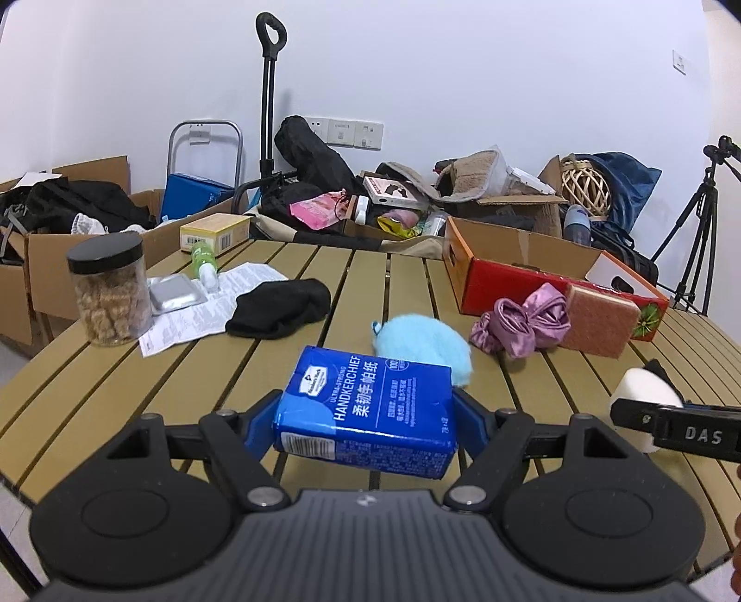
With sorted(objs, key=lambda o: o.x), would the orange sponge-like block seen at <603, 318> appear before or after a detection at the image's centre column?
after
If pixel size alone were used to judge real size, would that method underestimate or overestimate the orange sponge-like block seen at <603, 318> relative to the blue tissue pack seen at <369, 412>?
underestimate
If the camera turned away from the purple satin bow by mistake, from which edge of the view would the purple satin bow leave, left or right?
right
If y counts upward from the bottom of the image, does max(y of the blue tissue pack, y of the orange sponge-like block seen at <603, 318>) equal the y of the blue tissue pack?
no
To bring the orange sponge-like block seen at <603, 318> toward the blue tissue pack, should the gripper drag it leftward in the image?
yes
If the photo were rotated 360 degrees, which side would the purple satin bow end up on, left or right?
right
